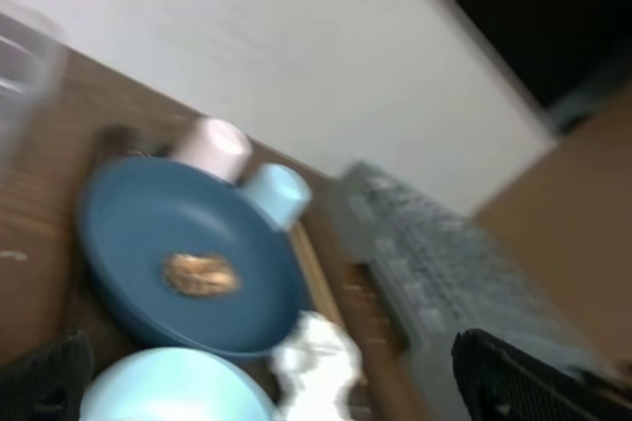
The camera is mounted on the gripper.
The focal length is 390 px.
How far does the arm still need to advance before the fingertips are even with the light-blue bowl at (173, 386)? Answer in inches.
about 3.7 in

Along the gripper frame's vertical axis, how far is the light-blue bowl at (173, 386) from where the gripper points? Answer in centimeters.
down 12.6 cm

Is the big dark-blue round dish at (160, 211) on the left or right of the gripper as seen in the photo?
left

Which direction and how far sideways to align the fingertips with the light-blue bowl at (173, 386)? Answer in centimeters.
left 6.2 cm

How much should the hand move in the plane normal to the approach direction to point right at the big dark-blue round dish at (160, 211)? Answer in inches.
left 4.2 in, down 3.3 in

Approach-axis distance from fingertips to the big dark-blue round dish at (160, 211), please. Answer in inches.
about 10.0 in

